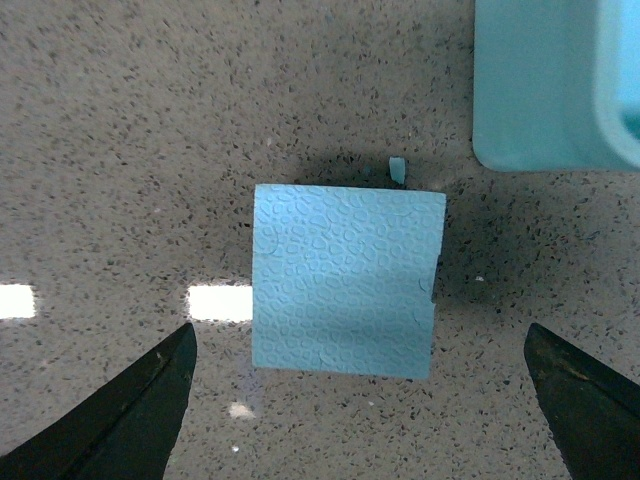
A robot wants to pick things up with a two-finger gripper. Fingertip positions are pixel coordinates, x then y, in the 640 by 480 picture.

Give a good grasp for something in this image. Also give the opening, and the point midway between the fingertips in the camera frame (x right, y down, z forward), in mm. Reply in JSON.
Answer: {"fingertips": [[240, 263], [449, 270]], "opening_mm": 79, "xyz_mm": [9, 8, 151]}

